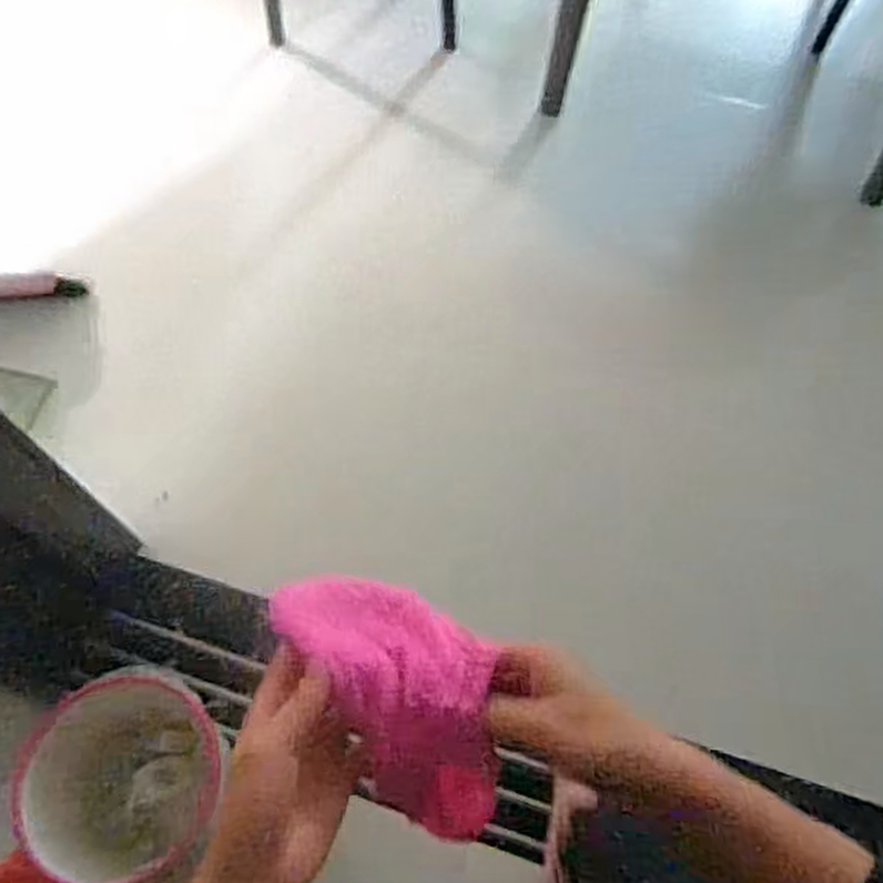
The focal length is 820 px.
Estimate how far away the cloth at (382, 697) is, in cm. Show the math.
Opposite edges: (310, 579), (476, 838)
Actual span: about 17.3 cm
Apparent span = sqrt((476 - 310)^2 + (838 - 579)^2) = 308 px
Distance from the camera = focal length * actual span / apparent span = 820 * 17.3 / 308 = 46.1 cm
